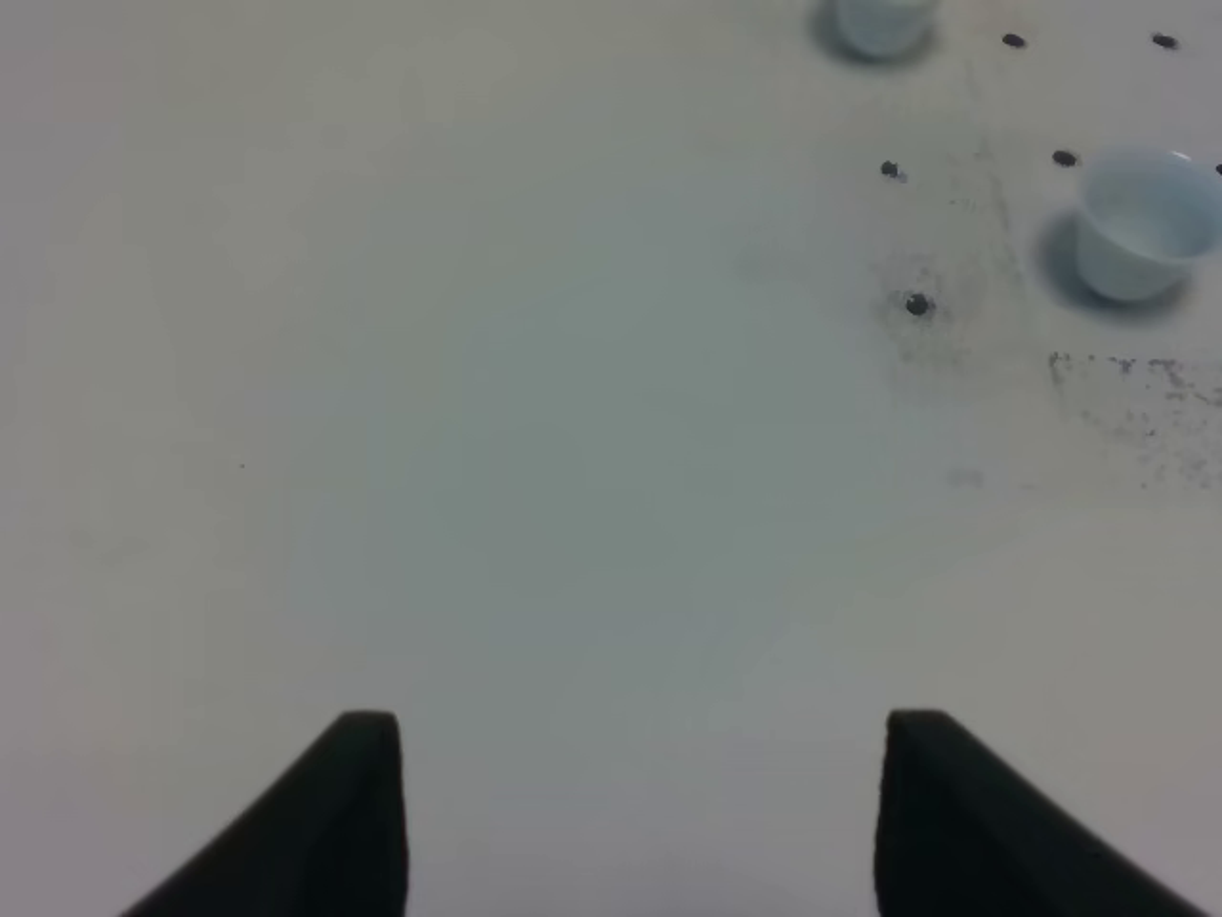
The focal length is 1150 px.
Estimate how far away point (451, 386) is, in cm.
42.3
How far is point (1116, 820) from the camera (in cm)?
34.7
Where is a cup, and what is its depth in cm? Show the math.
Pixel: (1152, 205)
Edge pixels: (1149, 149), (1149, 297)
Size in pixels = 297 - 149 = 148 px
Physical size ≈ 5.6 cm
Depth = focal length × physical size / size in pixels = 1150 × 5.6 / 148 = 43.5 cm
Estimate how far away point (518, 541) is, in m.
0.390
